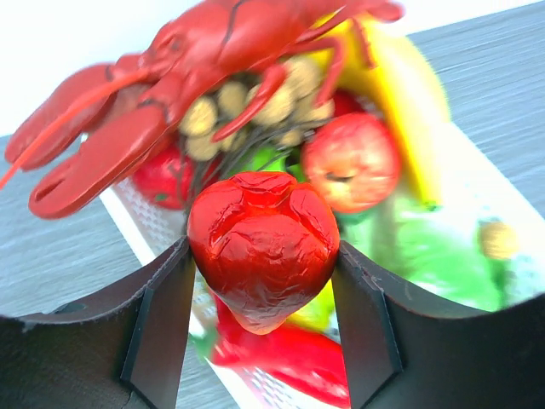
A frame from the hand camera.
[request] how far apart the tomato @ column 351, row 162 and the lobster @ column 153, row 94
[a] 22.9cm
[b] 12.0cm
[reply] b
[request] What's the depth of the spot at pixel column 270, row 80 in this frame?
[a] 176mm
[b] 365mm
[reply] a
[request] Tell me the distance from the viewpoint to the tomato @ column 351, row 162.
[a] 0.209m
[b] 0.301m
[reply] a
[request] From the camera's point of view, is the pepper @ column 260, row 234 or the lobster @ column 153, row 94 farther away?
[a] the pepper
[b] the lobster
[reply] b
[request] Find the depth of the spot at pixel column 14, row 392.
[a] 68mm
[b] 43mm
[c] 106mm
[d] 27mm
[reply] b
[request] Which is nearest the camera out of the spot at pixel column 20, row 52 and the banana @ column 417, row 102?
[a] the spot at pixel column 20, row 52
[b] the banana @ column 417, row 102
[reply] b
